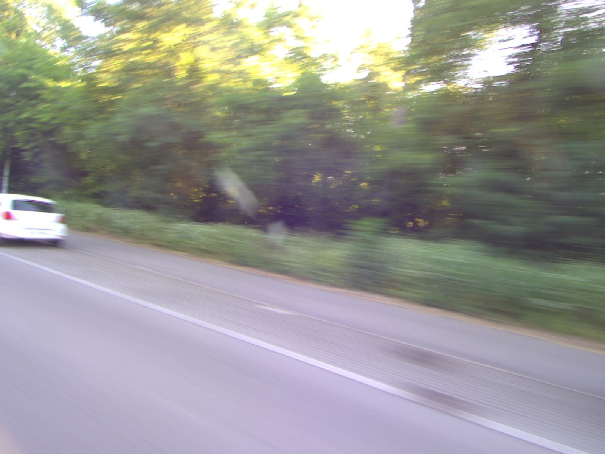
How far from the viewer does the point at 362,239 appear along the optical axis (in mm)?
9394

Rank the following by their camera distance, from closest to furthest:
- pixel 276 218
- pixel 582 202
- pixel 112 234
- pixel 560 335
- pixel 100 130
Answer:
pixel 560 335, pixel 582 202, pixel 100 130, pixel 112 234, pixel 276 218

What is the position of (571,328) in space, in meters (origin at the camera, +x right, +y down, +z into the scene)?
(5.32, 1.94, 7.10)

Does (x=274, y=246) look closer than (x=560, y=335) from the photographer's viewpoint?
No

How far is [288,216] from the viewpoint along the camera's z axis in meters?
25.9

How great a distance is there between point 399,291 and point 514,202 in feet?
11.0

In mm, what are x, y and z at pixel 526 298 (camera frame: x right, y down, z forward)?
(4557, 1388, 7333)

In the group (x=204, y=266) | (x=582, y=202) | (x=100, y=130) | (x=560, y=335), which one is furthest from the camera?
(x=100, y=130)

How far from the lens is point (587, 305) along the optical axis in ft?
23.1

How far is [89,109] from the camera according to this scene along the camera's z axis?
14.9 m

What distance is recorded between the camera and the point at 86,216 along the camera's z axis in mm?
17914

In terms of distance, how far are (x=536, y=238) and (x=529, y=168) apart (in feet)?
6.40

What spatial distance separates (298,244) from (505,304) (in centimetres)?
591

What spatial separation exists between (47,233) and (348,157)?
10.2 meters

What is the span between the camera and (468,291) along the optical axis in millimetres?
8028

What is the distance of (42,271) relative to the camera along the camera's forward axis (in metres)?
8.27

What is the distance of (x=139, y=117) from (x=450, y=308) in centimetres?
1073

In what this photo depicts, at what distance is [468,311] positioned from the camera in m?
8.16

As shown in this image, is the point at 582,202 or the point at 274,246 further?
the point at 274,246

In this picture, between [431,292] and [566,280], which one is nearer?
[566,280]

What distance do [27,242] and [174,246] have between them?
15.0 feet

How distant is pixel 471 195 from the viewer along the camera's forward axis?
30.0 ft

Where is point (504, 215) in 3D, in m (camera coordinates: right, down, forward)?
(4.98, -0.26, 8.99)
